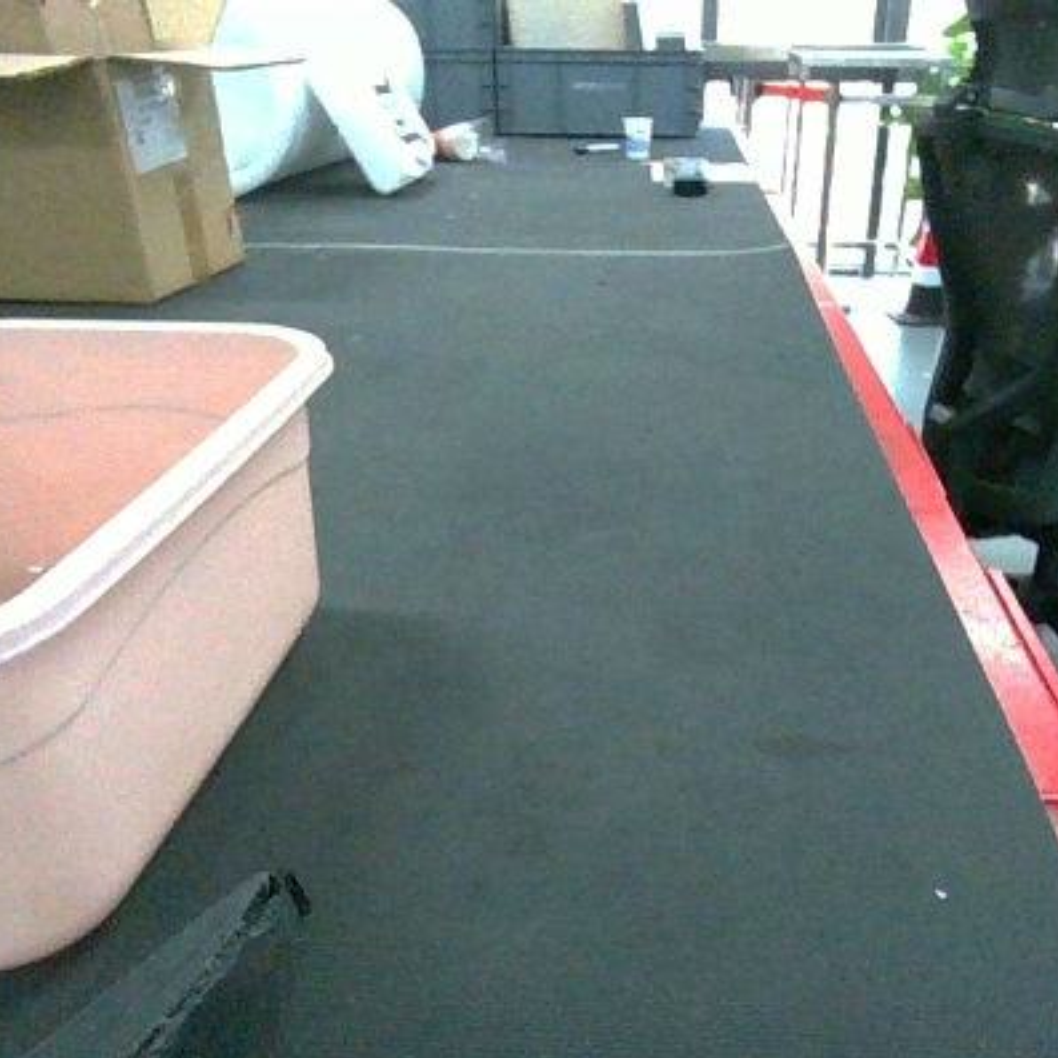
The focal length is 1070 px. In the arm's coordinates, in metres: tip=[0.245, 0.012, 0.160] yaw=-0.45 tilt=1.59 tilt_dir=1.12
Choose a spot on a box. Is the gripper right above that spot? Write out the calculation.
Box: at (1, 723)
Where the gripper would land: below the image
Error right in the image ≈ -0.189 m
Error up in the image ≈ 0.175 m
Image right, in the arm's axes = (cos(yaw), sin(yaw)) = (cos(-0.45), sin(-0.45)) = (0.900, -0.435)
Image up, in the arm's axes = (-sin(yaw), cos(yaw)) = (0.435, 0.900)
Move = error right × image right + error up × image up = -0.189 × (0.900, -0.435) + 0.175 × (0.435, 0.900) = (-0.094, 0.240) m
Goal = tip + move = (0.245, 0.012) + (-0.094, 0.240) = (0.151, 0.252) m
Distance to move = √((-0.094)² + 0.240²) = 0.258 m
Lined up (within 0.02 m)? 0.258 ≥ 0.02, so no
